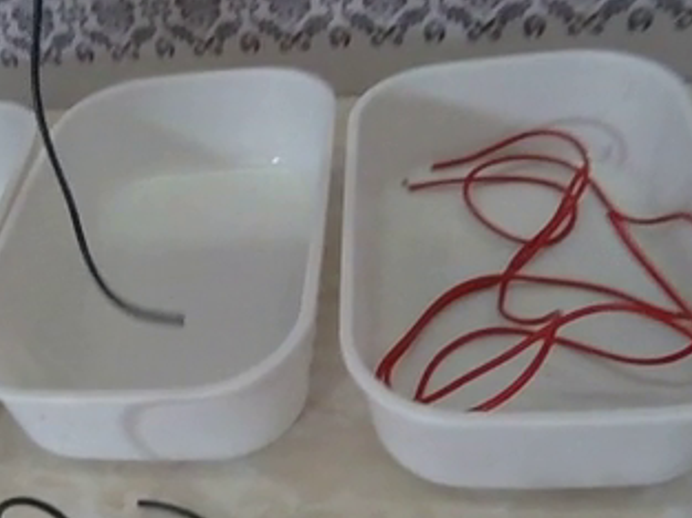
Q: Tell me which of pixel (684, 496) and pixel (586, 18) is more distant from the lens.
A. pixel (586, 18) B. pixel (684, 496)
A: A
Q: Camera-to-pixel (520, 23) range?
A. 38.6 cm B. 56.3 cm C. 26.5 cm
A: B
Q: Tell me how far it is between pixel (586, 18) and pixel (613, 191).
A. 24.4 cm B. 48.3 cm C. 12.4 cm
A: C
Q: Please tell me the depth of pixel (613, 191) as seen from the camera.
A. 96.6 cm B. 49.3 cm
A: B
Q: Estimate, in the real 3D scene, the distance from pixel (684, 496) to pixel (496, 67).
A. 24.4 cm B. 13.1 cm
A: A
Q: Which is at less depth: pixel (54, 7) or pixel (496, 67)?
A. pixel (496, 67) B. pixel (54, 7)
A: A
